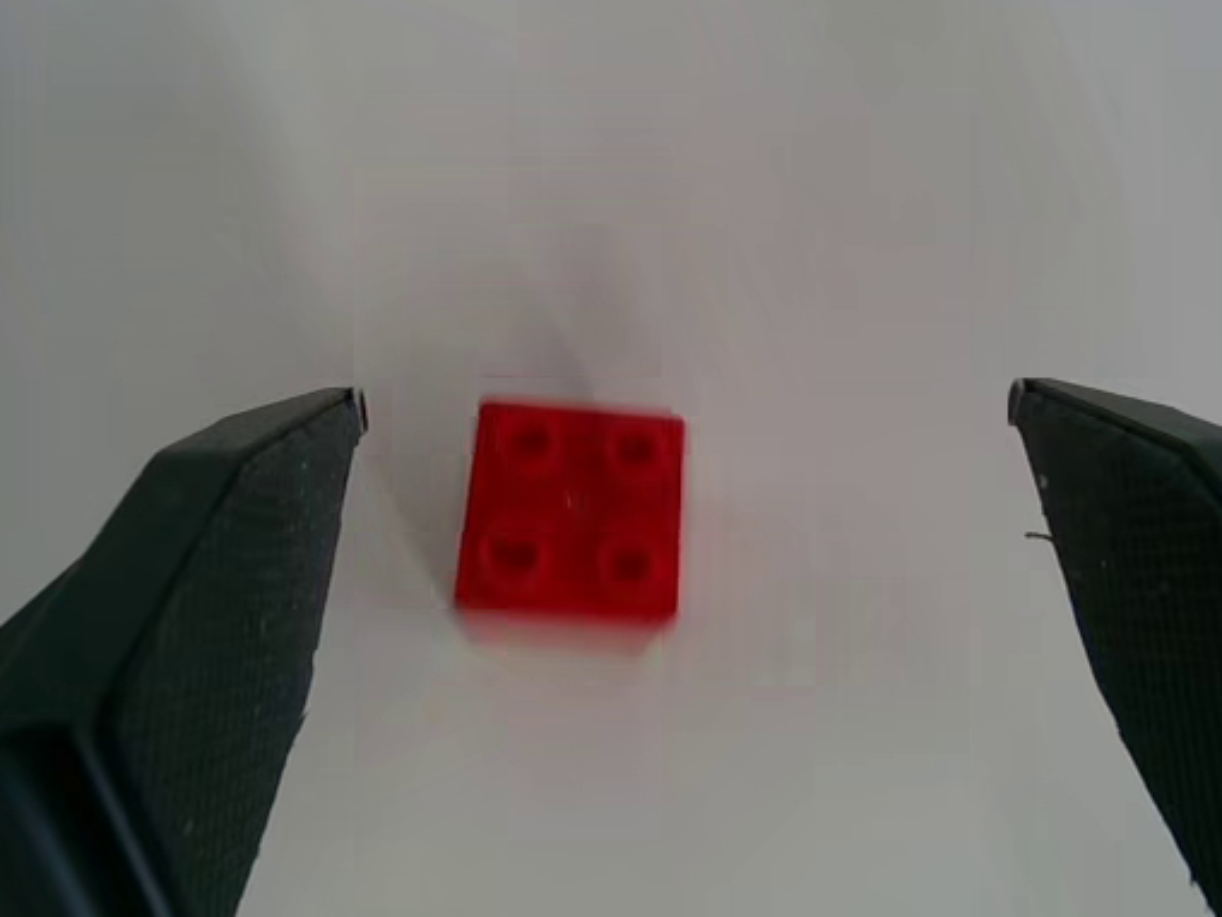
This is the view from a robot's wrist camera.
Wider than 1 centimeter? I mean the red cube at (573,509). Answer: yes
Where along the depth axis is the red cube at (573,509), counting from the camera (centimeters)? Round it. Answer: 13
